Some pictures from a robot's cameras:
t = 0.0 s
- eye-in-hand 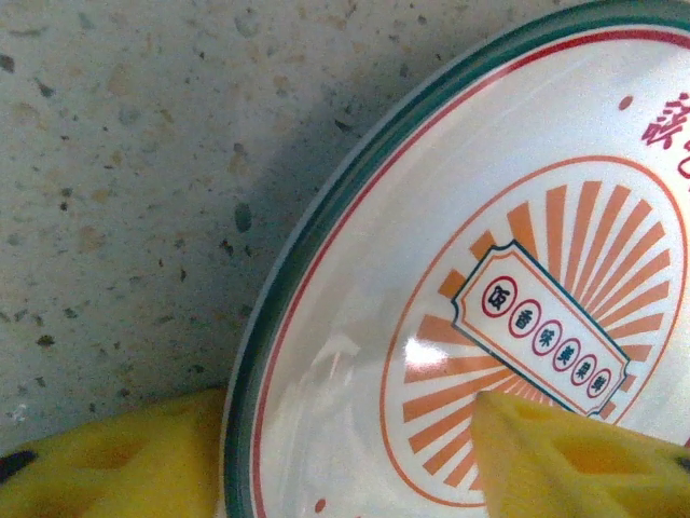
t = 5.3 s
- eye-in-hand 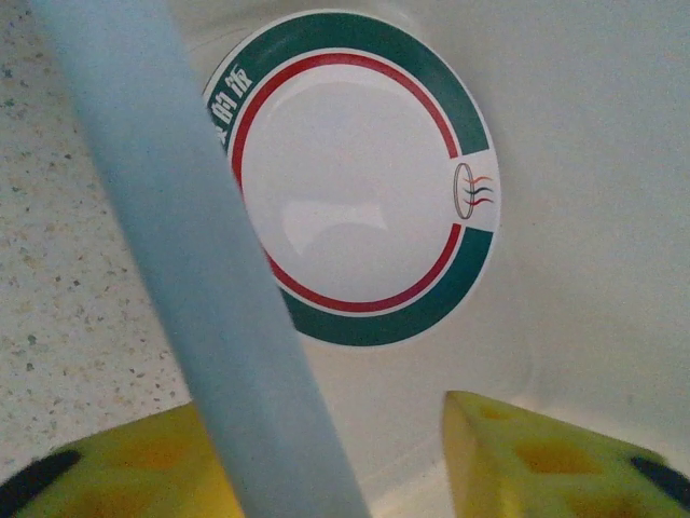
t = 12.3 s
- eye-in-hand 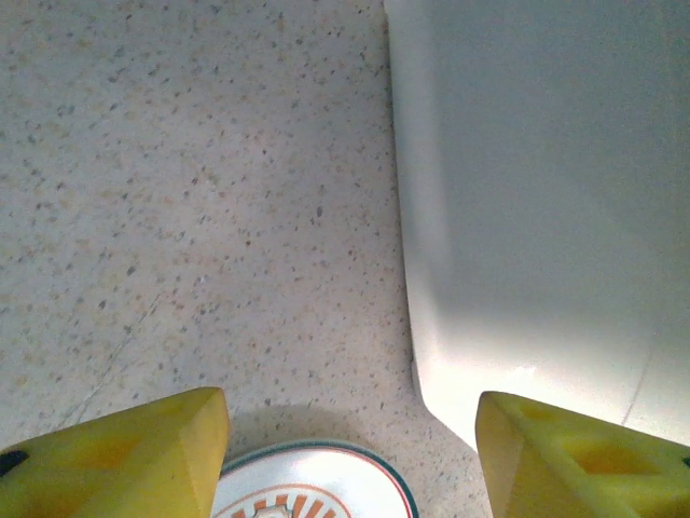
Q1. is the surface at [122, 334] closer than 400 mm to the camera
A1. yes

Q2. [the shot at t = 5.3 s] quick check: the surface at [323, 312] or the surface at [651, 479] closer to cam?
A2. The surface at [651, 479] is in front.

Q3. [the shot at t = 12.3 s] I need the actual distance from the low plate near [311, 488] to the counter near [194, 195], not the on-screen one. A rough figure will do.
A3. Just about 172 mm.

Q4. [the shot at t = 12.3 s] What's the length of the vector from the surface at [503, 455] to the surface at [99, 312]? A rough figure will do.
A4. ~173 mm

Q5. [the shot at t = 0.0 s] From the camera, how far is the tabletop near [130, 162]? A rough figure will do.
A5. It's about 69 mm away.

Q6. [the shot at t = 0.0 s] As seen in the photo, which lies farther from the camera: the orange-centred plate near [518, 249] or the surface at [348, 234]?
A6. The orange-centred plate near [518, 249] is deeper.

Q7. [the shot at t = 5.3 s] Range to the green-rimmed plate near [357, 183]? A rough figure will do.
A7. Maybe 250 mm.

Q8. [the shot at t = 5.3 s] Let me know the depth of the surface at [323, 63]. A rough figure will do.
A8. The surface at [323, 63] sits about 226 mm away.

